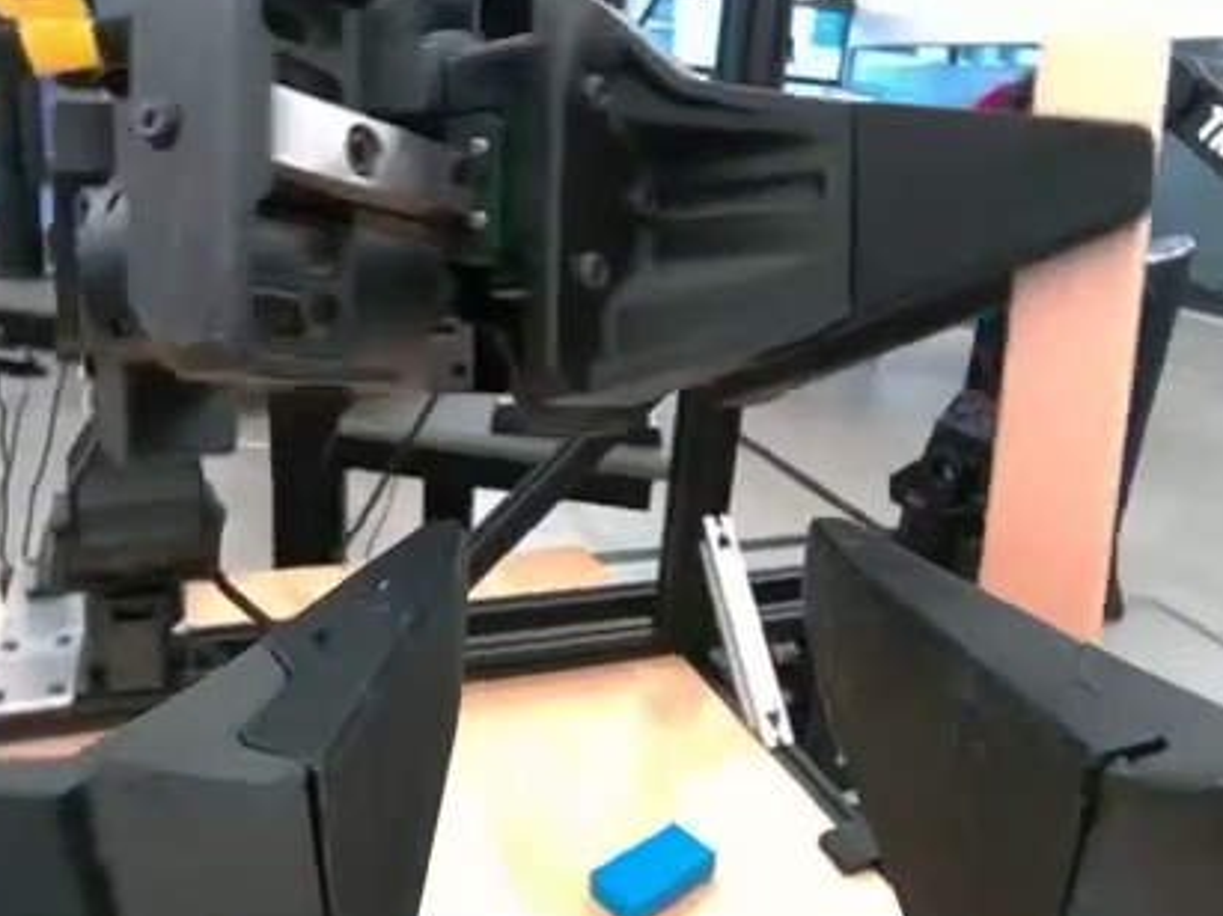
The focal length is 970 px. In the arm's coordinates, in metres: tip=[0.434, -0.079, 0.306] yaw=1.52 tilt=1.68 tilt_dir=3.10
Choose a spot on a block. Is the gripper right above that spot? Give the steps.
Block: at (662, 866)
Going straight down, the gripper lands: below the picture
Error right in the picture: about 0.060 m
Error up in the picture: about 0.301 m
Picture right, in the arm's axes = (cos(yaw), sin(yaw)) = (cos(1.52), sin(1.52)) = (0.051, 0.999)
Picture up, in the arm's axes = (-sin(yaw), cos(yaw)) = (-0.999, 0.051)
Move = error right * picture right + error up * picture up = 0.060 * (0.051, 0.999) + 0.301 * (-0.999, 0.051) = (-0.298, 0.075) m
Target = tip + move = (0.434, -0.079) + (-0.298, 0.075) = (0.136, -0.004) m
Distance to move = sqrt((-0.298)^2 + 0.075^2) = 0.307 m
Lined up (within 0.02 m)? 0.307 >= 0.02, so no
